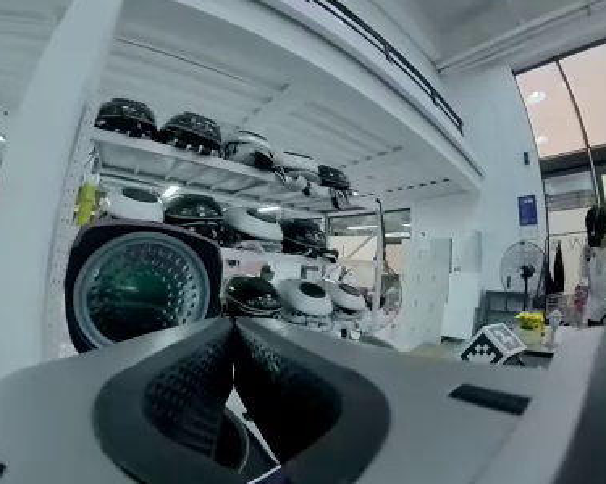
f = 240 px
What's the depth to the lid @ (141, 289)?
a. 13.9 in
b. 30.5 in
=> a
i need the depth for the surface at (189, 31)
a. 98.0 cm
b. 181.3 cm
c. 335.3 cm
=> a
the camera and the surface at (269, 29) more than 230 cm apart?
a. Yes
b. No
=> b
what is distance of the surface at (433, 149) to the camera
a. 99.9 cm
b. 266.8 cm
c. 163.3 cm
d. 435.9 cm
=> b
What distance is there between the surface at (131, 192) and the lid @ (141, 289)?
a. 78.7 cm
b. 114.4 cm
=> a
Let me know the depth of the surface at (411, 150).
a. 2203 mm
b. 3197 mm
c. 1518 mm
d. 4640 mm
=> b
